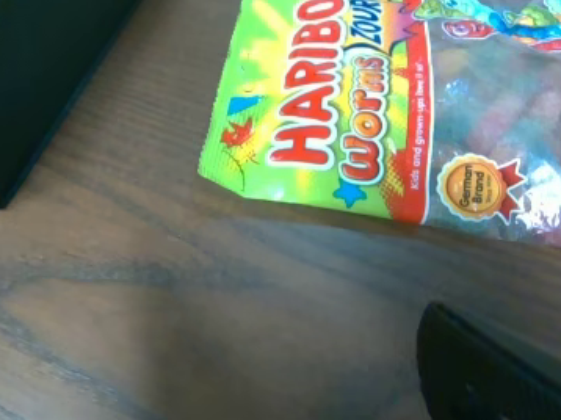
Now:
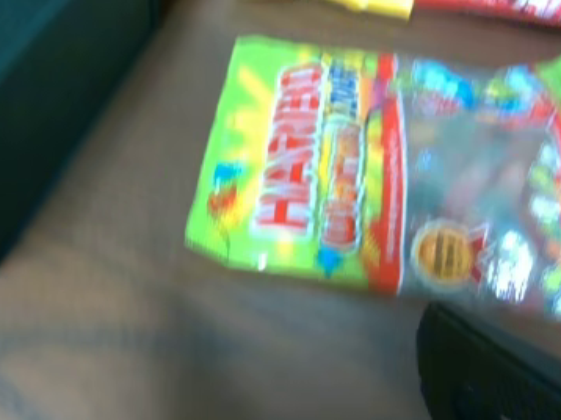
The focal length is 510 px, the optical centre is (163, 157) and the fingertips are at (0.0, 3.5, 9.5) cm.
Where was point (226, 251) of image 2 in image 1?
[241, 186]
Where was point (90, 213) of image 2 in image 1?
[99, 150]
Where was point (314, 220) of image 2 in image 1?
[334, 154]
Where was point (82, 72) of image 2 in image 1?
[87, 1]
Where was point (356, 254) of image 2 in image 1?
[378, 188]
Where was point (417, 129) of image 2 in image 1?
[446, 60]
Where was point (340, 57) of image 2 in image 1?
out of view
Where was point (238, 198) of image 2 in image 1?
[254, 132]
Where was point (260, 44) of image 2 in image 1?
out of view
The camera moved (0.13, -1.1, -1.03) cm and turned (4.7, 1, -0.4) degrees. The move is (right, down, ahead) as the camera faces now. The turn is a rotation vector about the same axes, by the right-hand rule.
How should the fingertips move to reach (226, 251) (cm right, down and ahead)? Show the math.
In image 1: (241, 186)
Lens distortion: small
Without the rotation = (241, 186) rotated by (-4.7, -1, 0.4) degrees = (232, 229)
Shift in y = 229 − 251 = -22 px
Pixels from centre = 229 − 157 = 72 px
Depth = (focal length × move down − pixels from centre × move ahead) / shift = (510 × (-1.1) − 72 × (-1.03)) / (-22) = (-561 − (-74.16)) / (-22) = -486.84 / (-22) = 22.1 cm
Right of the camera = (x − centre x) × depth / focal length = (226 − 163) × 22.1 / 510 = 2.7 cm
Down from the camera = (y − centre y) × depth / focal length = (251 − 157) × 22.1 / 510 = 4.1 cm
From the fingertips = (right, down, depth) − fingertips = (2.7, 4.1, 22.1) − (0.0, 3.5, 9.5) = (2.7, 0.6, 12.6) cm
Between the fingers? no
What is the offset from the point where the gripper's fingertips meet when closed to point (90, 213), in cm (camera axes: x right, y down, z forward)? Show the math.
In image 1: (99, 150)
Lens distortion: small
Without the rotation = (99, 150) rotated by (-4.7, -1, 0.4) degrees = (90, 191)
Shift in y = 191 − 213 = -22 px
Pixels from centre = 191 − 157 = 34 px
Depth = (focal length × move down − pixels from centre × move ahead) / shift = (510 × (-1.1) − 34 × (-1.03)) / (-22) = (-561 − (-35.02)) / (-22) = -525.98 / (-22) = 23.9 cm
Right of the camera = (x − centre x) × depth / focal length = (90 − 163) × 23.9 / 510 = -3.4 cm
Down from the camera = (y − centre y) × depth / focal length = (213 − 157) × 23.9 / 510 = 2.6 cm
From the fingertips = (right, down, depth) − fingertips = (-3.4, 2.6, 23.9) − (0.0, 3.5, 9.5) = (-3.4, -0.9, 14.4) cm
Between the fingers? no
